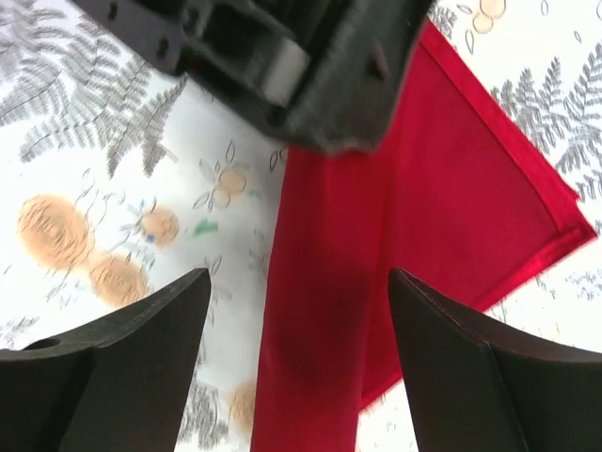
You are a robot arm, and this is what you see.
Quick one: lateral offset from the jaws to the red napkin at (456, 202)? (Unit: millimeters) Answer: 72 millimeters right, approximately.
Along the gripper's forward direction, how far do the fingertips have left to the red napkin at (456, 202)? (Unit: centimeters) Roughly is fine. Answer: 4 centimeters from the fingertips.
